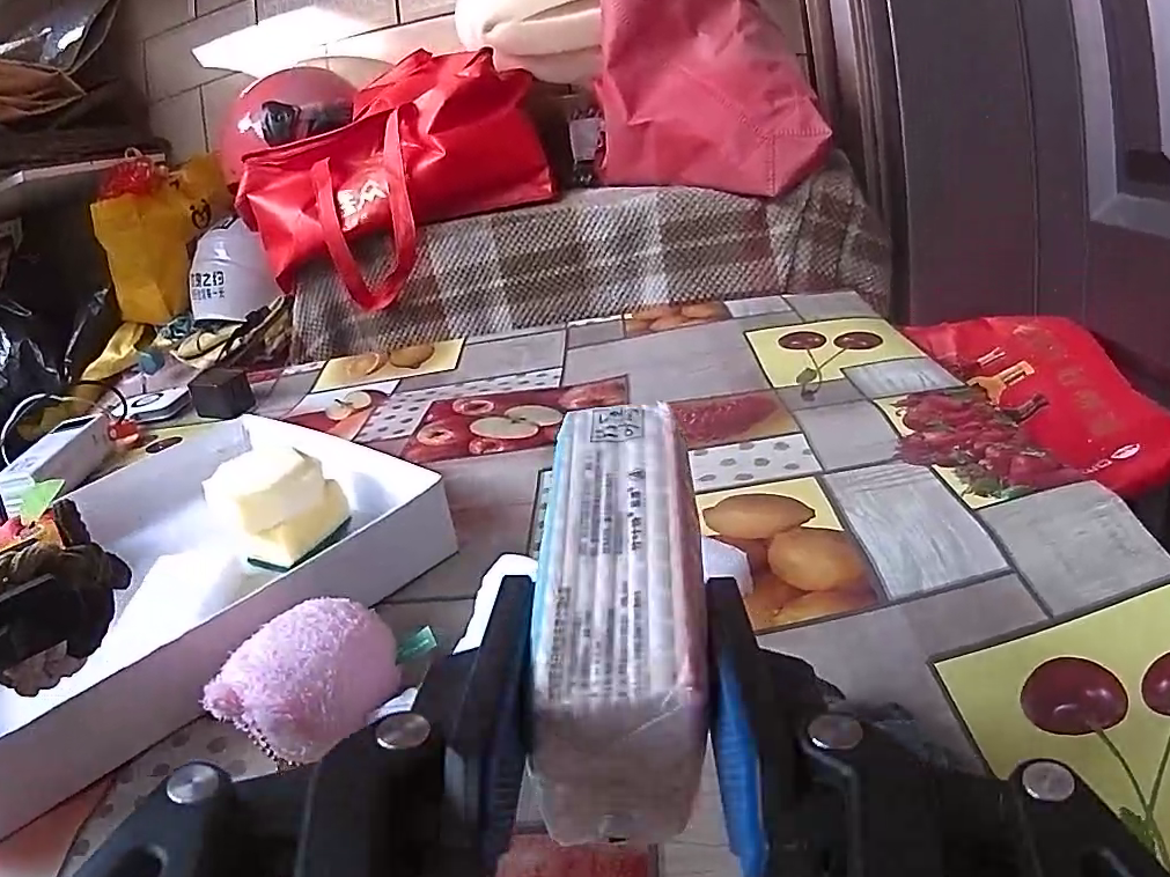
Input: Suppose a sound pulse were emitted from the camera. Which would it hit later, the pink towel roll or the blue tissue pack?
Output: the pink towel roll
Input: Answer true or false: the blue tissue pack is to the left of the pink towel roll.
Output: false
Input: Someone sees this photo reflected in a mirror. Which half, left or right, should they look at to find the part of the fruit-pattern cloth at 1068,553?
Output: left
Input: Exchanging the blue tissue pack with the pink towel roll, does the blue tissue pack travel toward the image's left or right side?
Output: left
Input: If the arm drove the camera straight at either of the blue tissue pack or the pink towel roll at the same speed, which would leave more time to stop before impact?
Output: the pink towel roll
